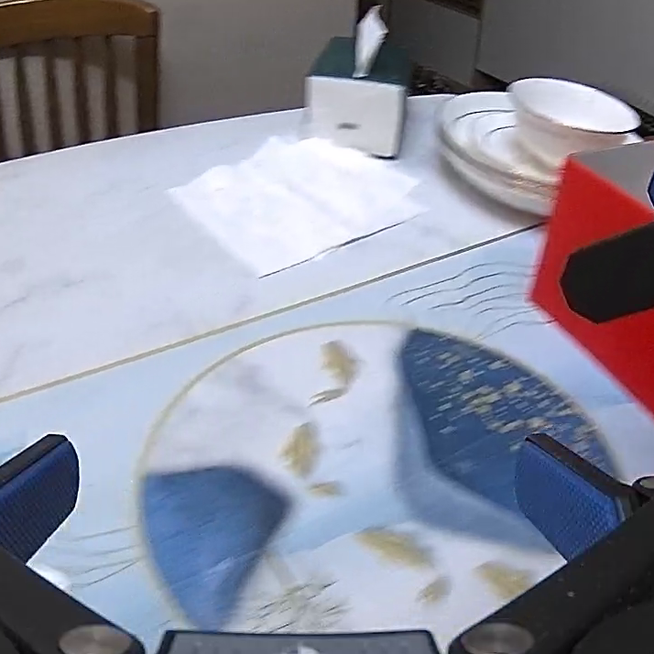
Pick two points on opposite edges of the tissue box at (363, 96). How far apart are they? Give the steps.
Real size ≈ 8.8 cm
Opposite edges: (307, 89), (405, 102)
Size in pixels = √((405 - 307)² + (102 - 89)²) = 99 px
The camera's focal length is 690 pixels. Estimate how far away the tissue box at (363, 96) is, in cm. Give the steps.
Depth = focal length × real size / size in pixels = 690 × 8.8 / 99 = 61.3 cm
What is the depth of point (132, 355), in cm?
39.3
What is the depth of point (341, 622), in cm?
26.1
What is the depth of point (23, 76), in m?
1.133
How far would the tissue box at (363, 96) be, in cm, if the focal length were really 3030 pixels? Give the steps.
Depth = focal length × real size / size in pixels = 3030 × 8.8 / 99 = 269.3 cm
